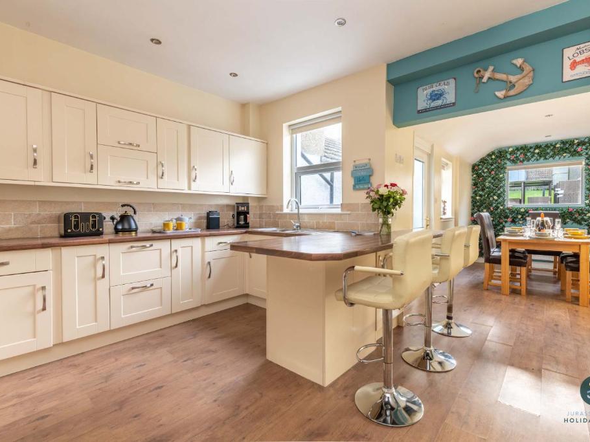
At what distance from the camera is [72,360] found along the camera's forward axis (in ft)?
7.56

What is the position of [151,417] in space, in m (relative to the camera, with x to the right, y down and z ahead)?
(-0.79, 1.08, 1.62)

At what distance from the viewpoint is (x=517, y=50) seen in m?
2.34

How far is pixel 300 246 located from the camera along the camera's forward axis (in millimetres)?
1680

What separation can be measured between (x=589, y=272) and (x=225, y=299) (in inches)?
174

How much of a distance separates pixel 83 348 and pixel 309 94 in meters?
3.46

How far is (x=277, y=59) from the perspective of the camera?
9.52ft

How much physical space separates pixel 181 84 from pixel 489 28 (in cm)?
323

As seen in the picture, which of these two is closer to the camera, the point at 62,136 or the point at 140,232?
the point at 62,136

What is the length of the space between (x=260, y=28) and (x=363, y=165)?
1.60 m

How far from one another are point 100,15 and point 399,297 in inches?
117

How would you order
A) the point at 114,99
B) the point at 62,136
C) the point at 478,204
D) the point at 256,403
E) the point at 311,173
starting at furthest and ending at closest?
the point at 478,204, the point at 311,173, the point at 114,99, the point at 62,136, the point at 256,403

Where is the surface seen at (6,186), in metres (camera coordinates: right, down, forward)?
(-2.37, -0.28, 2.47)

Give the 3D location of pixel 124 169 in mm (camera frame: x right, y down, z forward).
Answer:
(-1641, -497, 2855)

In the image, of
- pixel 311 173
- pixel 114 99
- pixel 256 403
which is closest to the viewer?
pixel 256 403

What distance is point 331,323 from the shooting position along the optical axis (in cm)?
186

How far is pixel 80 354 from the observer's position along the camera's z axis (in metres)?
2.40

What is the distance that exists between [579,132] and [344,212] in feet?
16.6

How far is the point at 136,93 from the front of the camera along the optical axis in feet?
10.5

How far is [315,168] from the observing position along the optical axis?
3786 mm

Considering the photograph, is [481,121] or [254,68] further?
[481,121]

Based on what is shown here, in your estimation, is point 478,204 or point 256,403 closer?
point 256,403

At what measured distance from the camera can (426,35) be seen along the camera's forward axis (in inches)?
96.6
